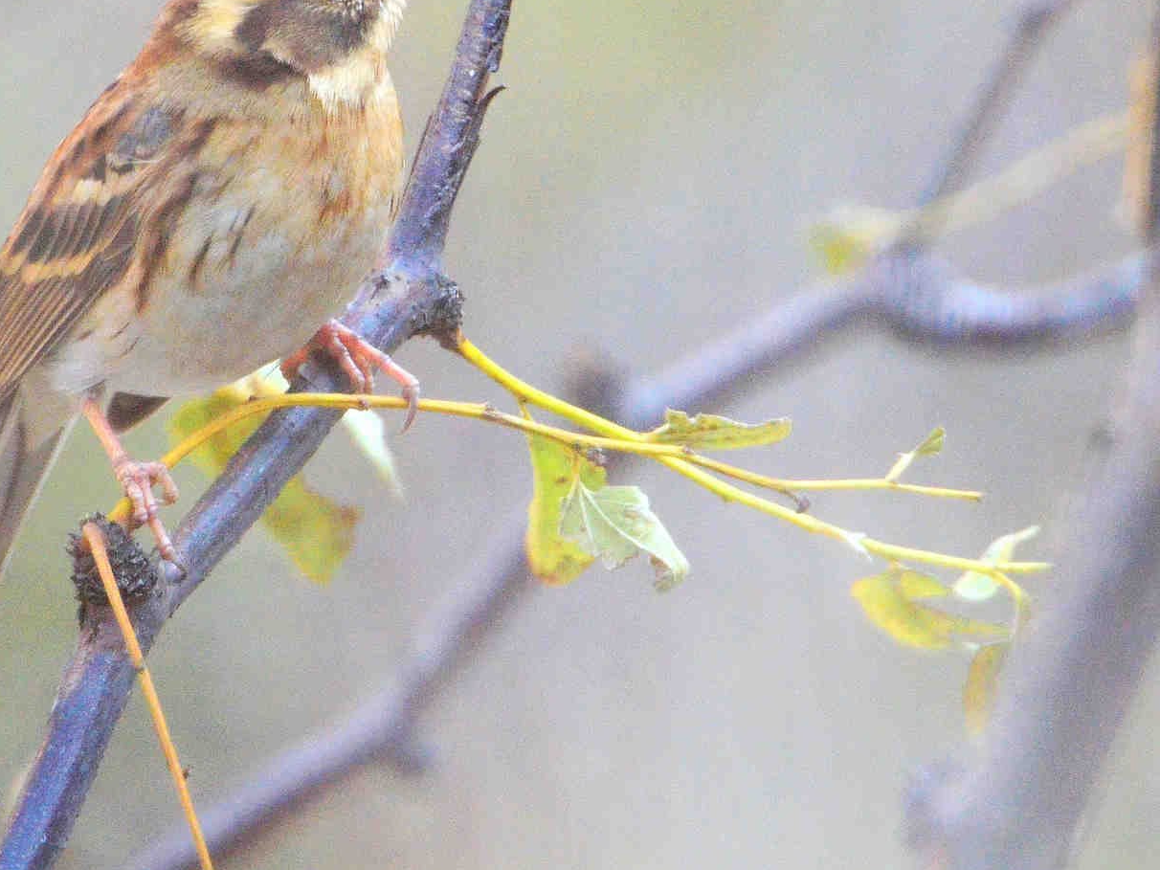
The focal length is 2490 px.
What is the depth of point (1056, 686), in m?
0.355
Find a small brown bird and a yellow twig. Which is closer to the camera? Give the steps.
Small brown bird: pixel (183, 236), depth ≈ 43.6 cm
Yellow twig: pixel (525, 427), depth ≈ 31.2 cm
Compare the depths: 31.2 < 43.6
Closer: yellow twig
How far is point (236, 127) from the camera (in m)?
0.442
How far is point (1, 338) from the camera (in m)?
0.440
